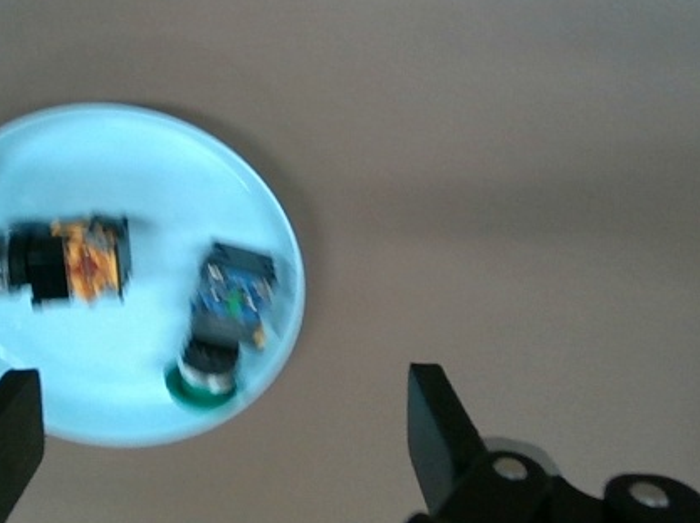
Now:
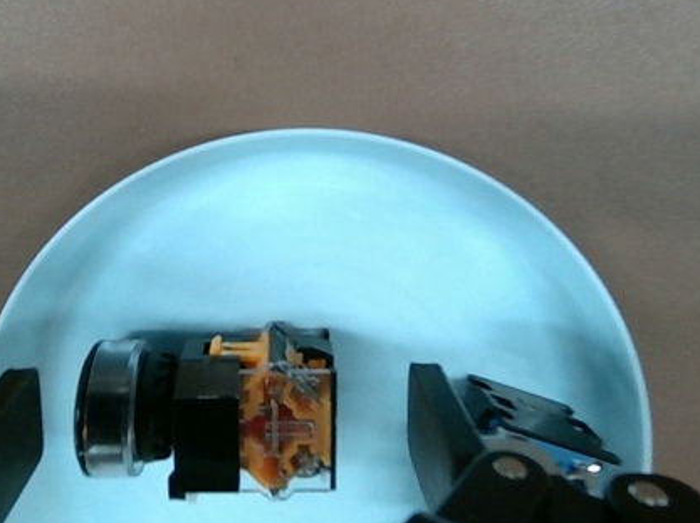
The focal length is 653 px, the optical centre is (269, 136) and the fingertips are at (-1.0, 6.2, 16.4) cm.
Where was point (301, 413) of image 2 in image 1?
[101, 264]
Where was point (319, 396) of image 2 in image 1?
[110, 256]
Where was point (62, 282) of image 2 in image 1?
out of view
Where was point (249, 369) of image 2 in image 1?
[72, 242]
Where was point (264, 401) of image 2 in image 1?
[81, 259]
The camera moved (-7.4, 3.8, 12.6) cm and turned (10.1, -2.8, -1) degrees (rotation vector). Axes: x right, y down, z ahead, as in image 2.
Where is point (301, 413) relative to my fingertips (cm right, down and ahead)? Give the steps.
Match in image 1: (101, 264)
Lens distortion: small
With the camera's turn undone = (101, 264) rotated by (-10.1, 2.8, 1) degrees = (124, 384)
Disparity in x = 124 - 301 = -177 px
Pixels from centre = 124 - 269 = -145 px
Depth = (focal length * move right - pixels from centre * move ahead) / disparity = (653 * (-7.4) - (-145) * 12.6) / (-177) = (-4832.2 - (-1827)) / (-177) = -3005.2 / (-177) = 17.0 cm
Right of the camera = (x - centre x) * depth / focal length = (301 - 269) * 17.0 / 653 = 0.8 cm
Down from the camera = (y - centre y) * depth / focal length = (413 - 136) * 17.0 / 653 = 7.2 cm
From the fingertips = (right, down, depth) - fingertips = (0.8, 7.2, 17.0) - (-1.0, 6.2, 16.4) = (1.8, 1.0, 0.6) cm
Between the fingers? maybe
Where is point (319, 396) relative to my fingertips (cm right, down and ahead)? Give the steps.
Match in image 1: (110, 256)
Lens distortion: small
With the camera's turn undone = (110, 256) rotated by (-10.1, 2.8, 1) degrees = (133, 376)
Disparity in x = 133 - 319 = -186 px
Pixels from centre = 133 - 269 = -136 px
Depth = (focal length * move right - pixels from centre * move ahead) / disparity = (653 * (-7.4) - (-136) * 12.6) / (-186) = (-4832.2 - (-1713.6)) / (-186) = -3118.6 / (-186) = 16.8 cm
Right of the camera = (x - centre x) * depth / focal length = (319 - 269) * 16.8 / 653 = 1.3 cm
Down from the camera = (y - centre y) * depth / focal length = (396 - 136) * 16.8 / 653 = 6.7 cm
From the fingertips = (right, down, depth) - fingertips = (1.3, 6.7, 16.8) - (-1.0, 6.2, 16.4) = (2.3, 0.5, 0.4) cm
Between the fingers? maybe
